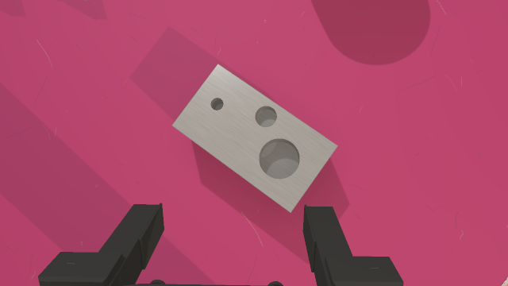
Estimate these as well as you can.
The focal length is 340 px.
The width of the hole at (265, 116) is 1.9 cm.
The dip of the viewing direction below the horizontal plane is 81°.
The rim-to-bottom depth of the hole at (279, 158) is 1.9 cm.
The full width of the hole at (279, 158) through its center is 3.5 cm.
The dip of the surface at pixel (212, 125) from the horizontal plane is 0°.
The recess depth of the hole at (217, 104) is 2.1 cm.
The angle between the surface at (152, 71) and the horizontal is 0°.
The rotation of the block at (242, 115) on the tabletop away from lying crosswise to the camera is 36°.
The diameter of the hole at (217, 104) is 1.1 cm.
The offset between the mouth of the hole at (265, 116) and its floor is 1.2 cm.
